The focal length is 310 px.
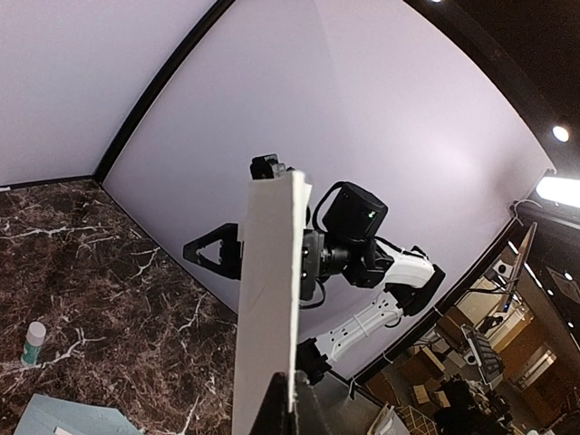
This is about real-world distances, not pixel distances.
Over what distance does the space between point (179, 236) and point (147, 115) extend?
1.204 ft

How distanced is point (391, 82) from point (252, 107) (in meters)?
0.36

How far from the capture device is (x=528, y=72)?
1736mm

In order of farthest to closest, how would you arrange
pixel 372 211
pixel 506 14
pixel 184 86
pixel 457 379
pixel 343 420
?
pixel 457 379
pixel 506 14
pixel 184 86
pixel 343 420
pixel 372 211

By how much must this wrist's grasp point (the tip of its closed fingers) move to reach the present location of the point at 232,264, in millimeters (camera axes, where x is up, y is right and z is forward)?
(1, -61, 270)

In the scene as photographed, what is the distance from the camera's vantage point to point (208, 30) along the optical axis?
750 mm

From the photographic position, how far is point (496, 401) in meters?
2.65

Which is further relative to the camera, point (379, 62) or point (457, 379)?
point (457, 379)

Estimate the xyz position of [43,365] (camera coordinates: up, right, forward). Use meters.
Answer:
(-0.209, -0.340, 0.318)

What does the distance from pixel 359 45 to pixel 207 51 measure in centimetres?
40.9

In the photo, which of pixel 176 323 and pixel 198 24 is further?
pixel 198 24

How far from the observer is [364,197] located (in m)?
0.37

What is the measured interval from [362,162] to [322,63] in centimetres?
27.6

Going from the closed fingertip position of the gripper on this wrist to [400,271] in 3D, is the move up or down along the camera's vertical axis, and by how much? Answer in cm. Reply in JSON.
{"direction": "down", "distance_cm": 3.5}

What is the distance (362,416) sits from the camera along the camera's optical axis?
753 millimetres

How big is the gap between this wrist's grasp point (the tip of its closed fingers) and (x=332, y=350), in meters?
0.55

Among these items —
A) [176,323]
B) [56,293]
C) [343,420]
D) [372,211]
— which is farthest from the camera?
[343,420]

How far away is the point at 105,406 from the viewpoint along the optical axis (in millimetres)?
345

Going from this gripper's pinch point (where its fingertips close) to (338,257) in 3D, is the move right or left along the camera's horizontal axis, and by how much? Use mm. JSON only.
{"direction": "right", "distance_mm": 68}

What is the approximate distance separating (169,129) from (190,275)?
408 mm

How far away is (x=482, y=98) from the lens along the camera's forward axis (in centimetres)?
67.1

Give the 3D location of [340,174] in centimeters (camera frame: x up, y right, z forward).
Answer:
(11.1, 14.5, 76.9)

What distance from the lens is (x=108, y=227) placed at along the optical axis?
0.69m

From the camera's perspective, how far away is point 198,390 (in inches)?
19.54

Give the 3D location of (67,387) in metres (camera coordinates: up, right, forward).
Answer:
(-0.238, -0.304, 0.321)

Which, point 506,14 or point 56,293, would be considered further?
point 506,14

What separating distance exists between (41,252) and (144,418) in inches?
13.94
